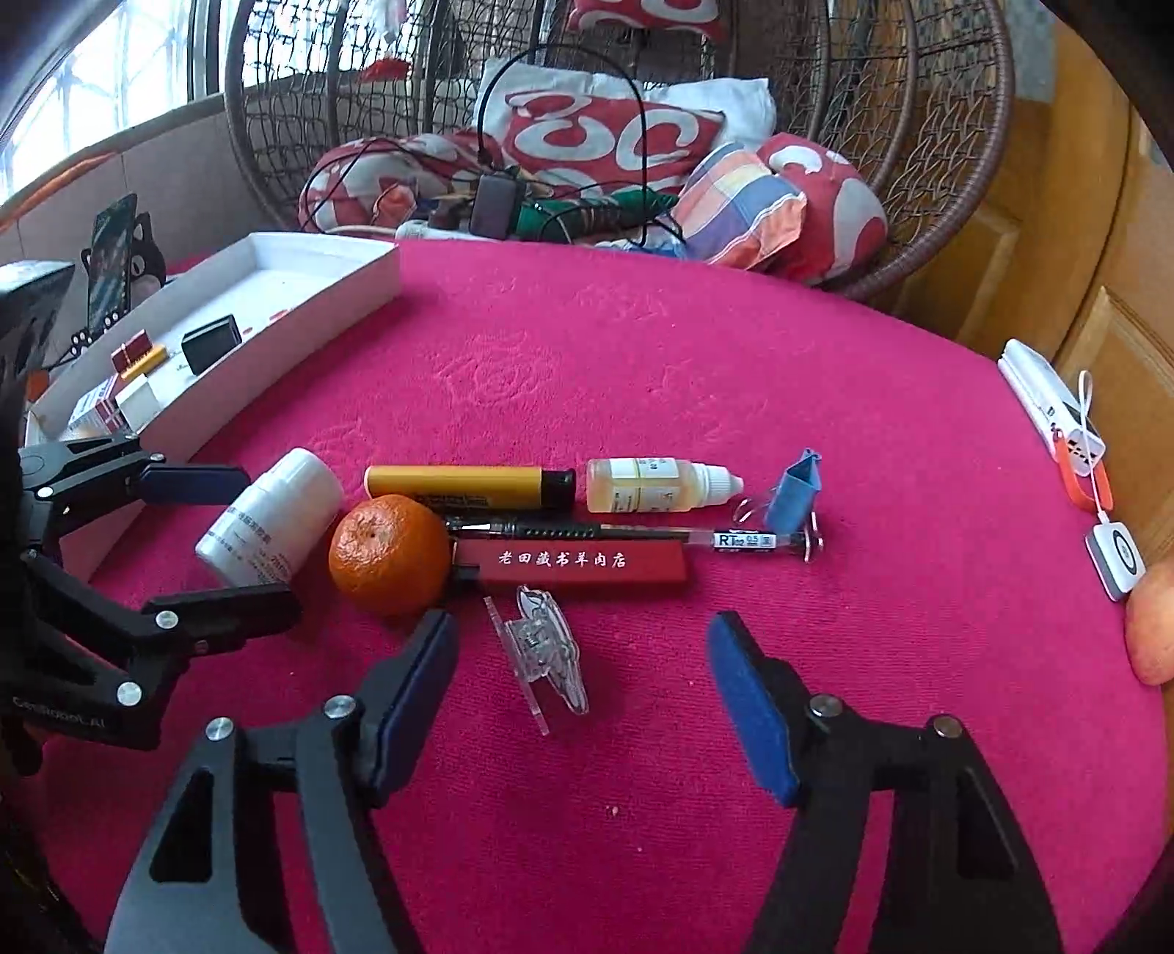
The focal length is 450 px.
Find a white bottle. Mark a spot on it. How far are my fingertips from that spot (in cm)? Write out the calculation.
Where the fingertips would meet: pixel (585, 620), depth ~ 12.9 cm
White bottle: pixel (621, 485), depth ~ 16.0 cm
Forward = object depth - fingertip depth = 16.0 - 12.9 = 3.1 cm
Right of the fingertips ~ 1.3 cm
Down from the fingertips ~ -4.0 cm
Distance = sqrt(forward**2 + right**2 + down**2) = sqrt(3.1**2 + 1.3**2 + (-4.0)**2) = 5.2 cm
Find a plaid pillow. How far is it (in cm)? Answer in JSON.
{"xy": [735, 213], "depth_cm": 34.8}
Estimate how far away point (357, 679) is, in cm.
12.6
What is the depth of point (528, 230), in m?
0.40
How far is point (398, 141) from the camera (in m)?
0.43
